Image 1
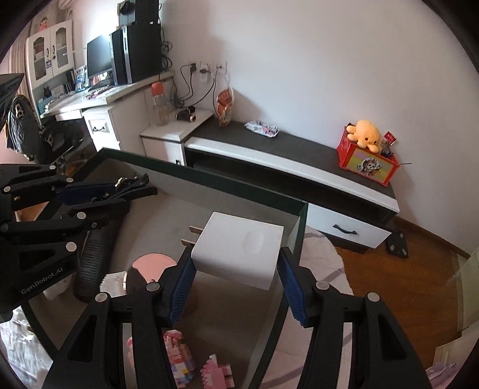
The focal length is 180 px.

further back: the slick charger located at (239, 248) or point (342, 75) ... point (342, 75)
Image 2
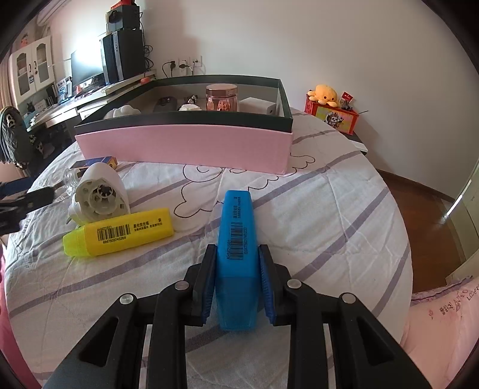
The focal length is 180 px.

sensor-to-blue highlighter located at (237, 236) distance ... 4.5 in
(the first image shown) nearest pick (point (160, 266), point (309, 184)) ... point (160, 266)
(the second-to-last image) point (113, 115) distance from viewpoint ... 26.4 in
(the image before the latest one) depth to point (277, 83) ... 32.6 in
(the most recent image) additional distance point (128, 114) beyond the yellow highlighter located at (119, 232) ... 3.3 in
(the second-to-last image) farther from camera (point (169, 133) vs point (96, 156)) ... point (169, 133)
